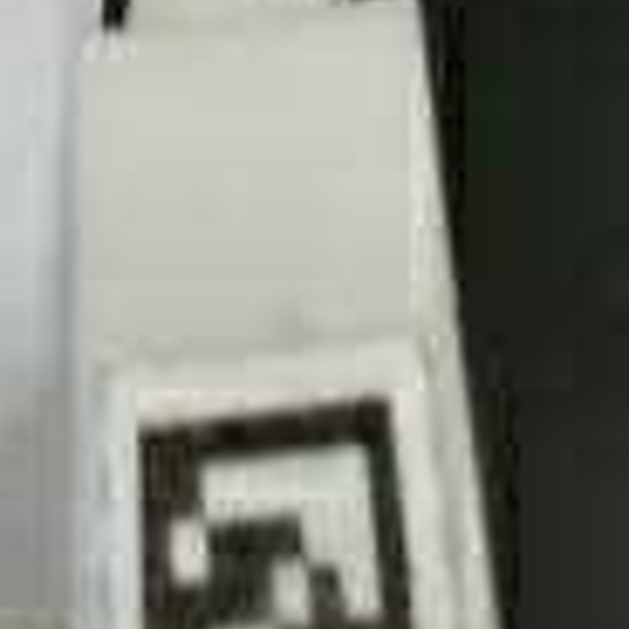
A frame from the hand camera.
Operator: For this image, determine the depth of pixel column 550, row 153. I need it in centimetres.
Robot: 13.0 centimetres
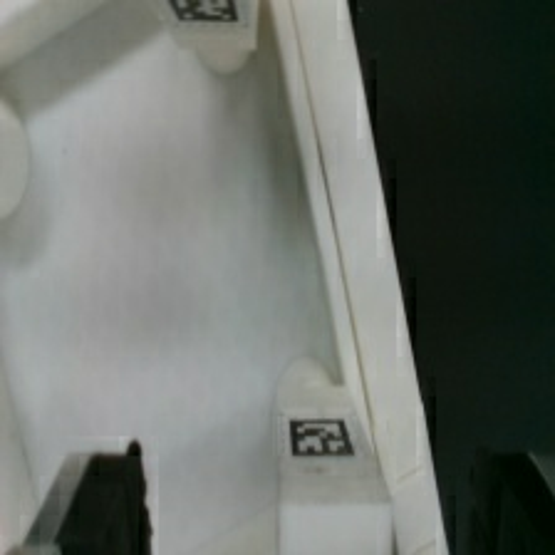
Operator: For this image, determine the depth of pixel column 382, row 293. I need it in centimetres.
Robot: 16.3 centimetres
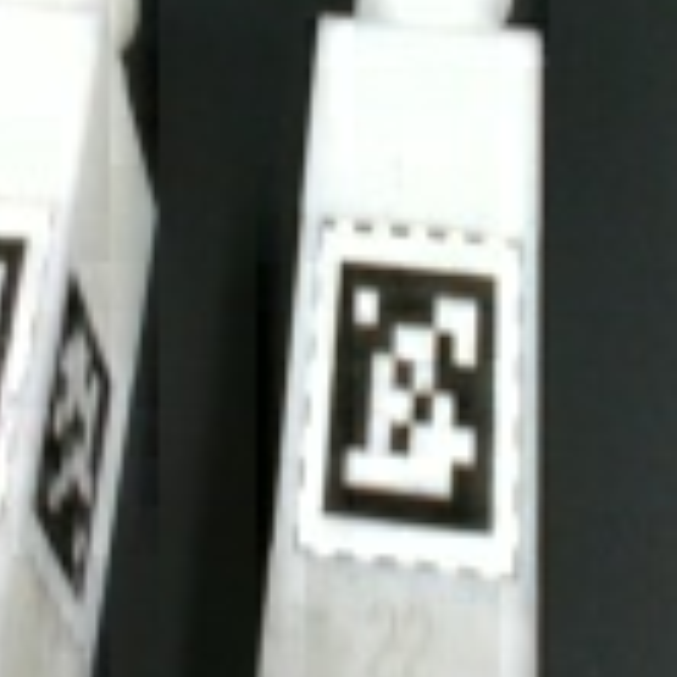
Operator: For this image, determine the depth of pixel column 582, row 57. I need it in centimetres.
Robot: 16.3 centimetres
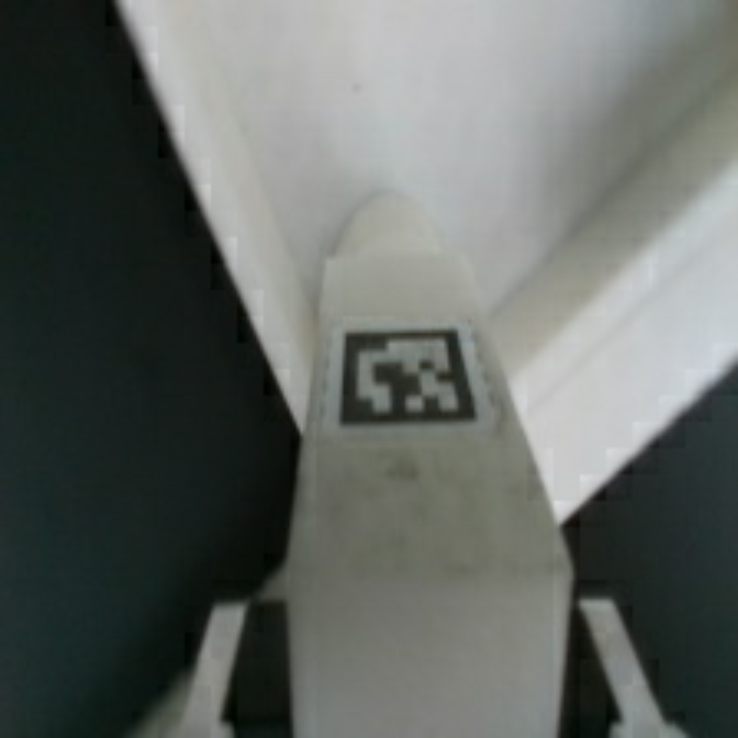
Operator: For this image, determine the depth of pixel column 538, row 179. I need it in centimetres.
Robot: 14.4 centimetres
